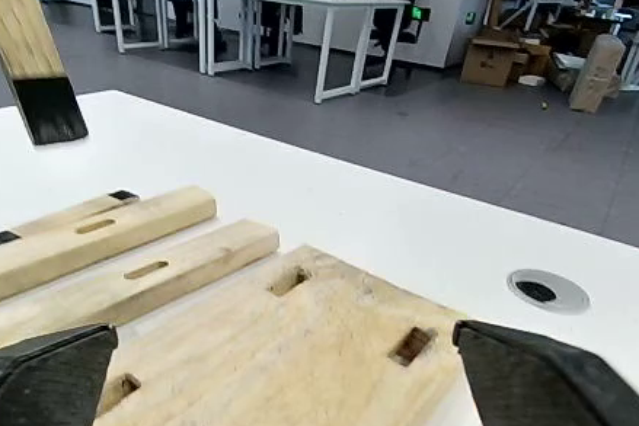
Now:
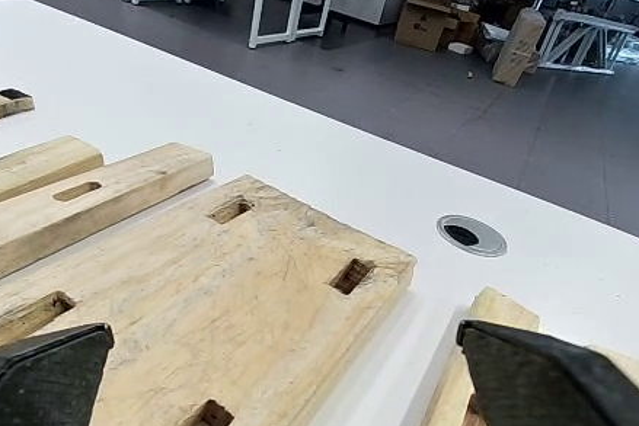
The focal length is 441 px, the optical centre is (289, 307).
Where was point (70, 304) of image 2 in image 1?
[136, 385]
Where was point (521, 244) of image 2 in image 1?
[606, 298]
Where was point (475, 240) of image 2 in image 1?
[552, 296]
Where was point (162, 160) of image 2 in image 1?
[230, 238]
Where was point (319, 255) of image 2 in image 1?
[377, 324]
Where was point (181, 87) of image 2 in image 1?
[247, 159]
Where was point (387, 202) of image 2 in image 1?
[451, 259]
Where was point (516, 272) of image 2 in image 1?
[600, 331]
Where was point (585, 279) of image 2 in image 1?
out of view
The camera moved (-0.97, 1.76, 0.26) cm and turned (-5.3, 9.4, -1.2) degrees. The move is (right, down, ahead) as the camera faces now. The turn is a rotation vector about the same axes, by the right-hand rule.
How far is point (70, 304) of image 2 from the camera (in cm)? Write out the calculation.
In image 1: (136, 385)
Lens distortion: small
Corrected for the turn = (136, 385) rotated by (5.3, -9.4, 1.2) degrees = (50, 343)
Parallax in y = 343 - 304 = 39 px
Pixels from centre = 343 - 307 = 36 px
Depth = (focal length * move down - pixels from centre * move ahead) / parallax = (441 * 1.76 - 36 * 0.26) / 39 = (776.16 - 9.36) / 39 = 766.8 / 39 = 19.7 cm
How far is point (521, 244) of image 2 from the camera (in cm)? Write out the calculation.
In image 1: (606, 298)
Lens distortion: small
Corrected for the turn = (606, 298) rotated by (5.3, -9.4, 1.2) degrees = (509, 265)
Parallax in y = 265 - 244 = 21 px
Pixels from centre = 265 - 307 = -42 px
Depth = (focal length * move down - pixels from centre * move ahead) / parallax = (441 * 1.76 - (-42) * 0.26) / 21 = (776.16 - (-10.92)) / 21 = 787.08 / 21 = 37.5 cm
